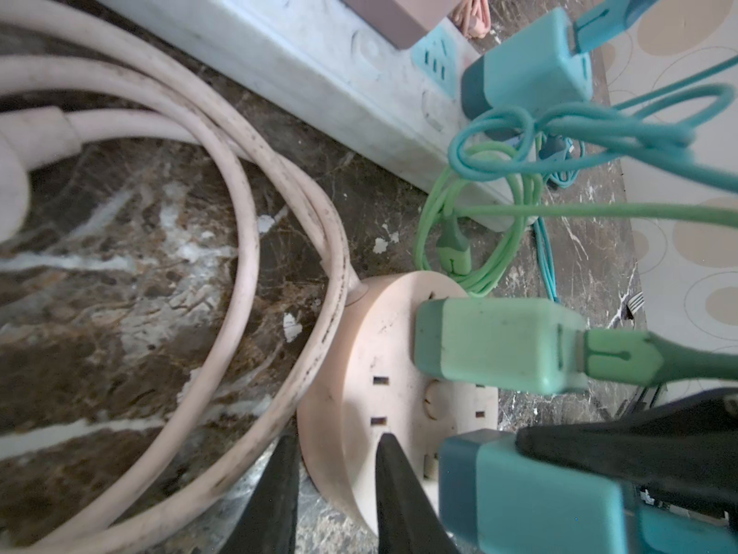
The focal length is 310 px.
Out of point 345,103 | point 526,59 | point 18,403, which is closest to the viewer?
point 18,403

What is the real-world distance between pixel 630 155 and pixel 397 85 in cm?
8.4

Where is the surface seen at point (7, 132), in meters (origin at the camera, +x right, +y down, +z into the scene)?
(-0.080, -0.030, 0.059)

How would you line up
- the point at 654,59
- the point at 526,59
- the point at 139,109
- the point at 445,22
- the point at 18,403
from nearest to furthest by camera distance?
the point at 18,403
the point at 139,109
the point at 526,59
the point at 445,22
the point at 654,59

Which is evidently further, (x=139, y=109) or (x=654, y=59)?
(x=654, y=59)

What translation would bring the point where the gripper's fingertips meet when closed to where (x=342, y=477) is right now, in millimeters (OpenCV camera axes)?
(2, 10, 6)

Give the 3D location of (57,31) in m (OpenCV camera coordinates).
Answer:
(-0.077, -0.057, 0.068)

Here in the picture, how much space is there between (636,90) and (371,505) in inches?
31.16

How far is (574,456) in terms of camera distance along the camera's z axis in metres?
0.087

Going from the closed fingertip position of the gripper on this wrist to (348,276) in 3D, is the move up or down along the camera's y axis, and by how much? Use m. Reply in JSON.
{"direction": "up", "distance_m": 0.051}

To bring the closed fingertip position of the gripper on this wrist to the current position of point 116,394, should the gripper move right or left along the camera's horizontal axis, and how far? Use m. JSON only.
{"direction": "left", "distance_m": 0.060}

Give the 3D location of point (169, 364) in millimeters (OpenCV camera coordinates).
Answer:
(-62, 25, 90)

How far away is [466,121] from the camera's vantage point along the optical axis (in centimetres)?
16.9

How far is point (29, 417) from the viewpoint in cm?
6.8

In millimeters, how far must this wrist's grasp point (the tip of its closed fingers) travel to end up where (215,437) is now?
40

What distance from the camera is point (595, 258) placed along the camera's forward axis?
413 mm

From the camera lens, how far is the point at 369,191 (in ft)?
0.517

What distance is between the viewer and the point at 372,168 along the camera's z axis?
161 mm

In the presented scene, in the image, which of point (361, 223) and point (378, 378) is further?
point (361, 223)

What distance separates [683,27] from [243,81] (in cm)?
78.0

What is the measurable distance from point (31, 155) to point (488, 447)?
142 millimetres

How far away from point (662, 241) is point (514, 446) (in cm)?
69.9

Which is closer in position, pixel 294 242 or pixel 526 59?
pixel 294 242

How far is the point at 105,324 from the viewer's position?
8.0 centimetres

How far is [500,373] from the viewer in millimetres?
98

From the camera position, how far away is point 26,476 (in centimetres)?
6.7
